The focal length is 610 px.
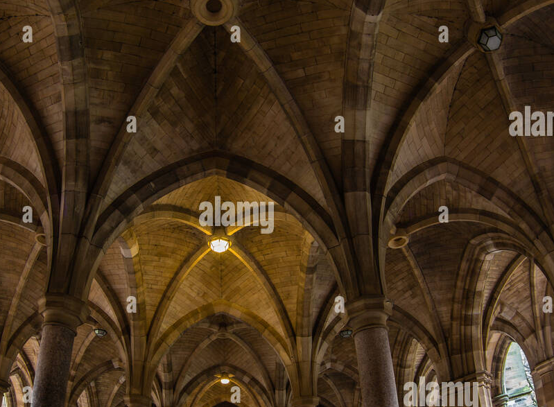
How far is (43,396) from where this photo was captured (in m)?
10.5

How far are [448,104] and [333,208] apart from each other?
13.6ft

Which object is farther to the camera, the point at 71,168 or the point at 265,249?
the point at 265,249

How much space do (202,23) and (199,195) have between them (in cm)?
603

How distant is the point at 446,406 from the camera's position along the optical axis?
1936cm

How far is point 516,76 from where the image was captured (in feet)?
47.6

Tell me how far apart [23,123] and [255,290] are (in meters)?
10.4

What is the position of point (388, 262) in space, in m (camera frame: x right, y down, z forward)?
(3.73, 2.00, 20.63)

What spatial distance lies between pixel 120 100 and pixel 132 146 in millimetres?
1051

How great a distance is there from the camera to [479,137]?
49.8 ft

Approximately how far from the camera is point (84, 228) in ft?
41.3

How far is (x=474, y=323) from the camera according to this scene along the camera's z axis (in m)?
19.8

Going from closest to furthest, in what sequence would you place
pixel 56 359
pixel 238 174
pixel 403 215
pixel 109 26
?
pixel 56 359, pixel 109 26, pixel 238 174, pixel 403 215

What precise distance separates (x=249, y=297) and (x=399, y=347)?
7.50 meters

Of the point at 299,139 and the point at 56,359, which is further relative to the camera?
the point at 299,139

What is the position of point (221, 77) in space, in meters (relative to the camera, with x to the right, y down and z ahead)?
(-1.37, -3.07, 15.04)

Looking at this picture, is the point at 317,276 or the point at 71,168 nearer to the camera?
the point at 71,168

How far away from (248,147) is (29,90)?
5.26 metres

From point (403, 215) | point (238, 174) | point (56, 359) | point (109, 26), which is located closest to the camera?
point (56, 359)

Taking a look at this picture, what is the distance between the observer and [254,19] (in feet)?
44.4

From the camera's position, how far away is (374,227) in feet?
43.7

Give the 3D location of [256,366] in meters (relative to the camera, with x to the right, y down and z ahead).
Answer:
(-0.94, 7.65, 28.05)

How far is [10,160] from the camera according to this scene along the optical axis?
14508 millimetres
